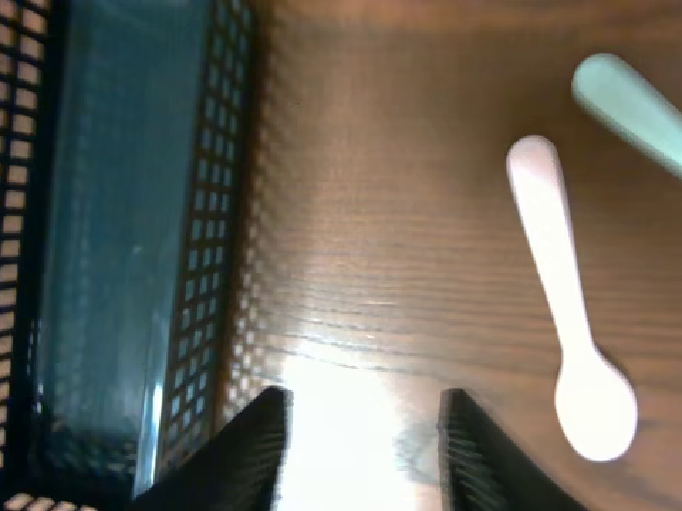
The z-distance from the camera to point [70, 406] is 0.258 m.
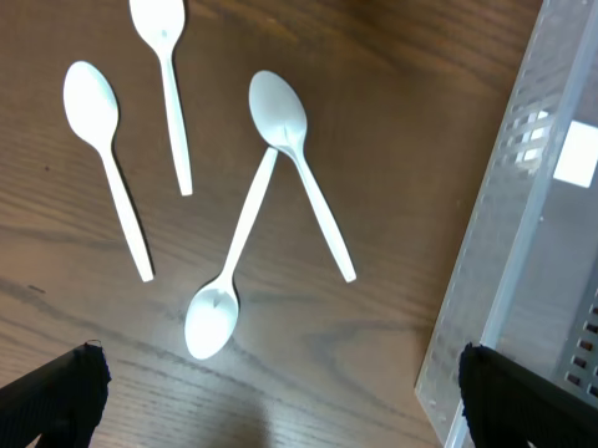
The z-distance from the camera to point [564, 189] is 0.314 m.
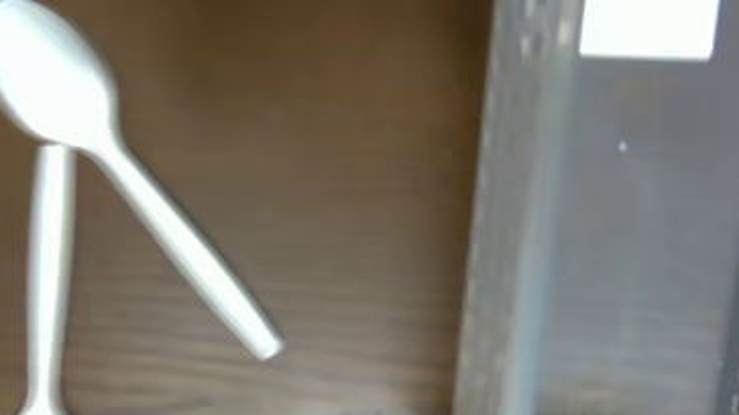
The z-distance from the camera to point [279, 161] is 0.248 m.
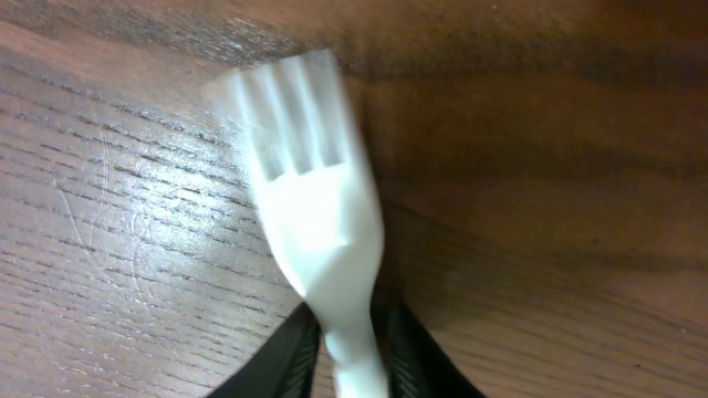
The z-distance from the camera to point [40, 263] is 0.096 m.
